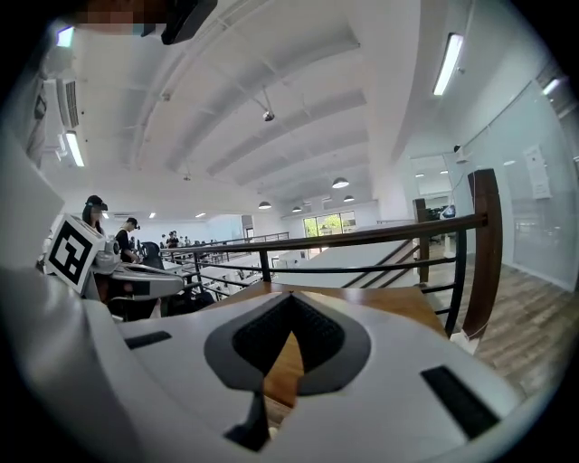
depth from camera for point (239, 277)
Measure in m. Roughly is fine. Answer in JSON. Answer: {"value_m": 5.4}
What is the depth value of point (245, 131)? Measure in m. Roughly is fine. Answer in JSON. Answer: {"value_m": 3.3}
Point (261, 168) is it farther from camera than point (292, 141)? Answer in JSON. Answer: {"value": true}
